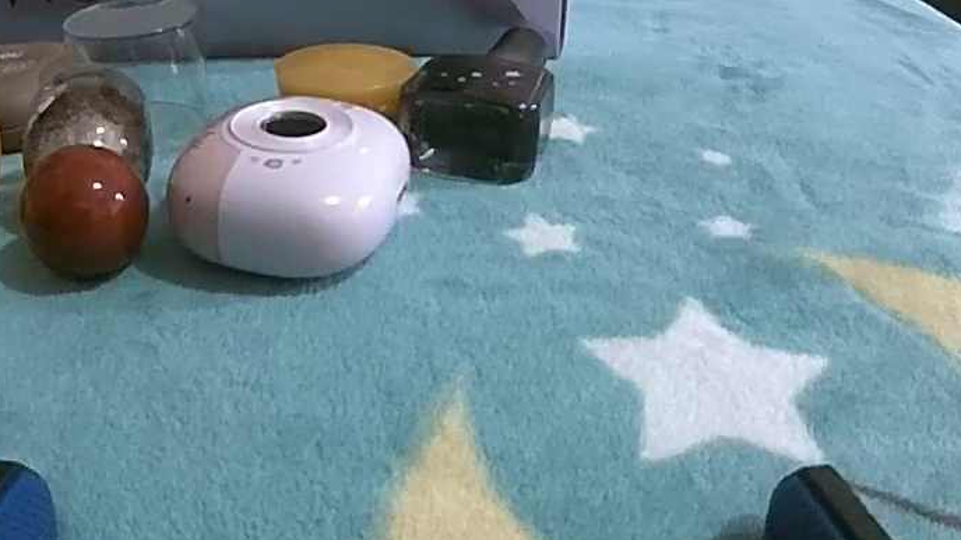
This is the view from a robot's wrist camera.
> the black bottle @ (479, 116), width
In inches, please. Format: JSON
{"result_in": 1.4}
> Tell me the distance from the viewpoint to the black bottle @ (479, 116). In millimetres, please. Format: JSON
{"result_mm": 197}
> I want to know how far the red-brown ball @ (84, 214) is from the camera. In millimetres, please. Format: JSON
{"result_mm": 154}
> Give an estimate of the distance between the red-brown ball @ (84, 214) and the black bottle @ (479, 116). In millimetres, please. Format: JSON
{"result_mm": 92}
